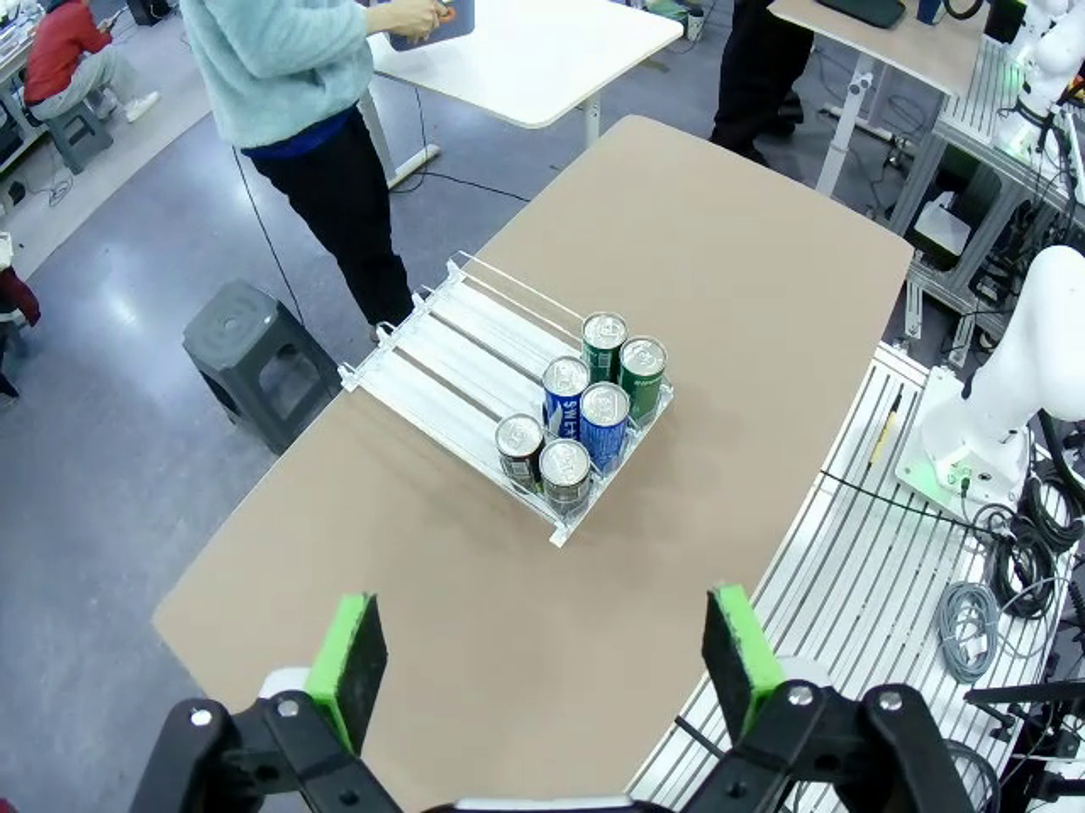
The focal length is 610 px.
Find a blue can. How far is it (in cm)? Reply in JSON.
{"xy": [604, 405], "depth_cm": 62.8}
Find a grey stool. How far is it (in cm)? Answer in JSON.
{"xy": [243, 329], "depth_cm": 148.8}
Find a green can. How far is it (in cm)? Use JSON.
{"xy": [641, 356], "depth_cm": 65.4}
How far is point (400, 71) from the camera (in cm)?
121.6
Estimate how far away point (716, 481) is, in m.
0.730
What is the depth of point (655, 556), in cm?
69.3
